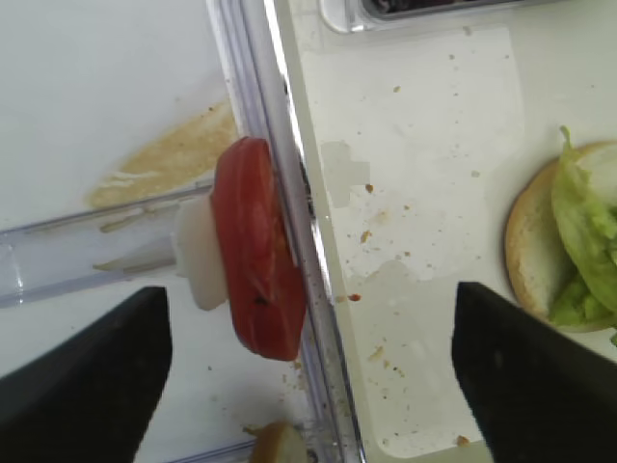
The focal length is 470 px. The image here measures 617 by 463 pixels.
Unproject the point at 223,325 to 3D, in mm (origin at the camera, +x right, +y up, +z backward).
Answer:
(-42, -56, -230)

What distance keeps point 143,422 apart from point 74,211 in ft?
0.44

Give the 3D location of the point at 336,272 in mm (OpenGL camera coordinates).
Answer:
(13, -30, -227)

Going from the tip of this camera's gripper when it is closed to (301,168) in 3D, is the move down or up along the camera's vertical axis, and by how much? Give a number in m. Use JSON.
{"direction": "up", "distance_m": 0.046}

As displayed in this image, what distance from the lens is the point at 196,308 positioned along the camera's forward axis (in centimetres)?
22.6

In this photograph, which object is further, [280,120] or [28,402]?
[280,120]

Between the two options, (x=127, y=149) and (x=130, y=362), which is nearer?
(x=130, y=362)

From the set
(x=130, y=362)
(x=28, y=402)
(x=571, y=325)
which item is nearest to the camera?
(x=28, y=402)

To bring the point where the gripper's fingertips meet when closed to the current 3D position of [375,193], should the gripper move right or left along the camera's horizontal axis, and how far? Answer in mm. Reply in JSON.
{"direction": "right", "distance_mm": 30}

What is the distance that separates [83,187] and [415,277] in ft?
0.52

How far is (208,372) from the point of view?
0.769ft

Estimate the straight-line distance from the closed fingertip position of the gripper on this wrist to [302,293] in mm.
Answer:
79

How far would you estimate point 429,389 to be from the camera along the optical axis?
9.75 inches

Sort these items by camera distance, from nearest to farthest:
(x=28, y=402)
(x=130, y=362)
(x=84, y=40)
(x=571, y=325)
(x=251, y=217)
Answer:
1. (x=28, y=402)
2. (x=130, y=362)
3. (x=251, y=217)
4. (x=84, y=40)
5. (x=571, y=325)

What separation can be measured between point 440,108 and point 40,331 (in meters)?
0.21

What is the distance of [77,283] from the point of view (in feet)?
0.71

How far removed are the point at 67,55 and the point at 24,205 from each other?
0.07 meters

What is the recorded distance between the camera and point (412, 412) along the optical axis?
0.820 feet

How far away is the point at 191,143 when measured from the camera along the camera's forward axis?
0.686 feet

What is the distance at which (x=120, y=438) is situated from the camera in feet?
0.31

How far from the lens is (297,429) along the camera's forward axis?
0.808 feet

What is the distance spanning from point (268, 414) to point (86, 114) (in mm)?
168

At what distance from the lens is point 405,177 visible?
0.723 feet

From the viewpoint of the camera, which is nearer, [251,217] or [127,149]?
[251,217]

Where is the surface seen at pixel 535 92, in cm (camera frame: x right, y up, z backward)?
(10.3, 5.3, -21.7)

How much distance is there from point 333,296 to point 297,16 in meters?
0.13

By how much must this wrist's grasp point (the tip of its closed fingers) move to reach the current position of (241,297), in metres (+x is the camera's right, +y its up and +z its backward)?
(-0.025, -0.003, -0.045)
